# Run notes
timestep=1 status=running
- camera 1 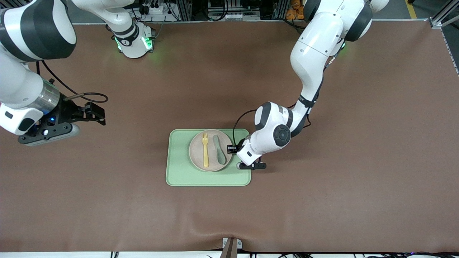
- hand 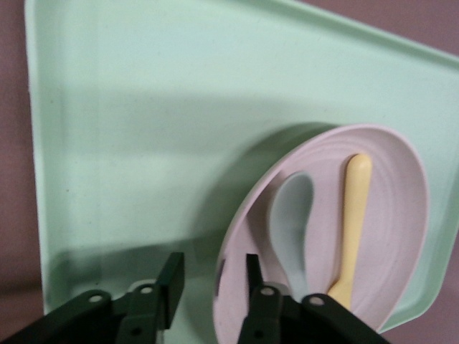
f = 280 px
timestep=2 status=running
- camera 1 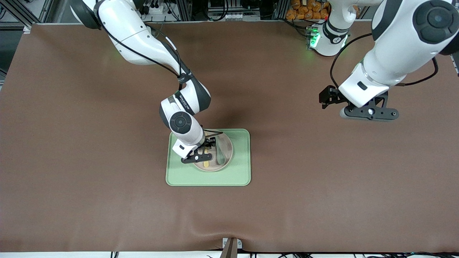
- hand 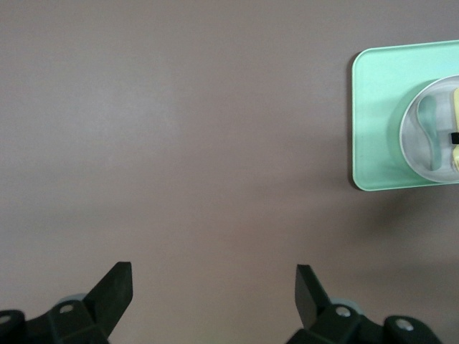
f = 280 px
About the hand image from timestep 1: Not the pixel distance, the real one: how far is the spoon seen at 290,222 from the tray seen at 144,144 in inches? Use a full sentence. The 3D distance between the spoon seen at 290,222 and the tray seen at 144,144 comes to 4.0 in.
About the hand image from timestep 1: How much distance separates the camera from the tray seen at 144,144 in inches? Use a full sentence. Seen from the camera, the tray seen at 144,144 lies at a depth of 5.5 in.
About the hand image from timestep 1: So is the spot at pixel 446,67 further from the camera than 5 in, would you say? Yep
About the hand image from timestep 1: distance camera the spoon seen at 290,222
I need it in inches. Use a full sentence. The spoon seen at 290,222 lies at roughly 7.1 in from the camera.
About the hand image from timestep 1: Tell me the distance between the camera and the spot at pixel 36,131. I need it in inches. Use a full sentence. The distance between the lens and the spot at pixel 36,131 is 4.4 in.
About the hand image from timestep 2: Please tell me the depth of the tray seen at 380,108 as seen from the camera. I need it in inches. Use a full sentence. Measured from the camera, the tray seen at 380,108 is 20.6 in away.
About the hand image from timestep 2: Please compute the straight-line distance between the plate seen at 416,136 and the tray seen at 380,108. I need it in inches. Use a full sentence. A string stretched from the plate seen at 416,136 to the tray seen at 380,108 would measure 3.5 in.
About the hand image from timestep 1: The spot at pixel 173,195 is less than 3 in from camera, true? Nope
